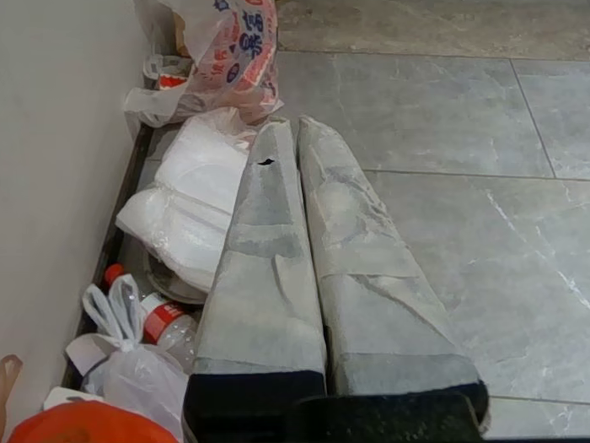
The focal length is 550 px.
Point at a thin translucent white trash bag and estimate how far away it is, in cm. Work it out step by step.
Position in the image: (138, 380)
Opposite edges: (85, 391), (161, 350)
Size in the image = √((161 - 85)² + (391 - 350)²) = 86 px
Actual size ≈ 10.8 cm
Depth = focal length · actual size / size in the image = 550 · 10.8 / 86 = 69.1 cm
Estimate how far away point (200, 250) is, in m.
0.777
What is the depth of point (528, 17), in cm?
134.9
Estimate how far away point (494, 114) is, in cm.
111.4
